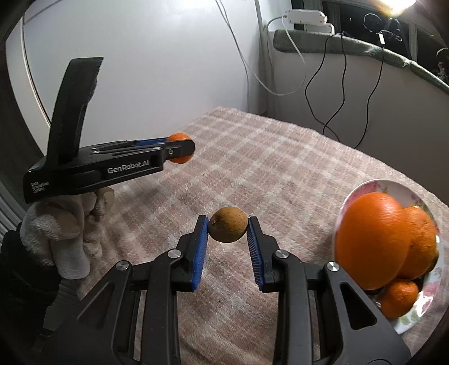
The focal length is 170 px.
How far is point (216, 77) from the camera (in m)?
0.402
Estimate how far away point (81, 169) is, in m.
0.082
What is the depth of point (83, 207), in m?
0.112
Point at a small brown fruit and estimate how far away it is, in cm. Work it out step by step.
Pixel: (227, 228)
Edges: (209, 221), (246, 228)
Size in pixels = √((246 − 209)² + (228 − 221)²) = 38 px
Physical size ≈ 2.5 cm
Depth = focal length × physical size / size in pixels = 170 × 2.5 / 38 = 11.2 cm
